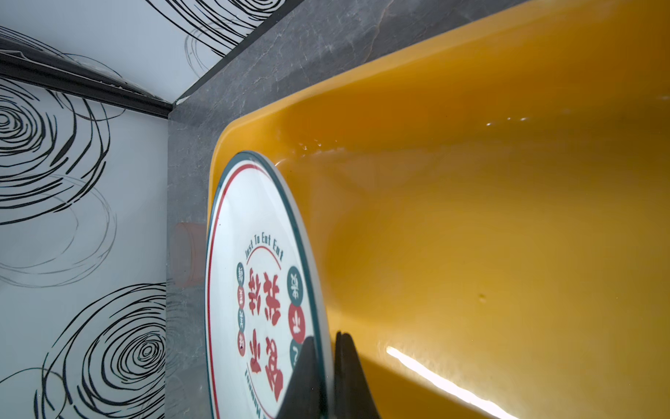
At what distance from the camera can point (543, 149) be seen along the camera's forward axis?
0.471ft

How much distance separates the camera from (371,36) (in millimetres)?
221

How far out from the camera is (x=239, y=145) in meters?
0.249

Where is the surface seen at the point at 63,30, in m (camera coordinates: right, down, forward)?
(-0.460, -0.284, 0.394)

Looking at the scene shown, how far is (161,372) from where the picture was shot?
23.40 inches

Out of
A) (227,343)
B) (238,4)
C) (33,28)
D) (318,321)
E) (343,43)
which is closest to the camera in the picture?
(318,321)

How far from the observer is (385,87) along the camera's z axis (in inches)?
5.68

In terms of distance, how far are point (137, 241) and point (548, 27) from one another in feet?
2.398

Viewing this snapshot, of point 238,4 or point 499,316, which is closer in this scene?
point 499,316

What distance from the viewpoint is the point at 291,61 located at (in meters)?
0.291

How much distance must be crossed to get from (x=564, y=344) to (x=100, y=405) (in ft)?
2.612

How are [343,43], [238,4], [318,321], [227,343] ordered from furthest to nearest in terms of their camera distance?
[238,4], [343,43], [227,343], [318,321]

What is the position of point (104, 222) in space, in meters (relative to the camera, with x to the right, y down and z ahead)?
(-0.505, 0.026, 0.519)

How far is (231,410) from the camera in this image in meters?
0.185

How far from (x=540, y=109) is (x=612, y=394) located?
0.140 metres

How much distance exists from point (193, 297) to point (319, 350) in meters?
0.473

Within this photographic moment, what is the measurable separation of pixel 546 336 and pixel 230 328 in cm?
21.9

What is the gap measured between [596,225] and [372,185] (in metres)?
0.132

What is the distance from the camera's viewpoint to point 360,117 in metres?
0.182

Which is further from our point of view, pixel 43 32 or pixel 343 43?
pixel 43 32

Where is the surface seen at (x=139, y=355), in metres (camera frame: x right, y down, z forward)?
(-0.460, 0.319, 0.562)

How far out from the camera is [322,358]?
0.251 ft

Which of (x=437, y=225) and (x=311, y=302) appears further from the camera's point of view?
(x=437, y=225)
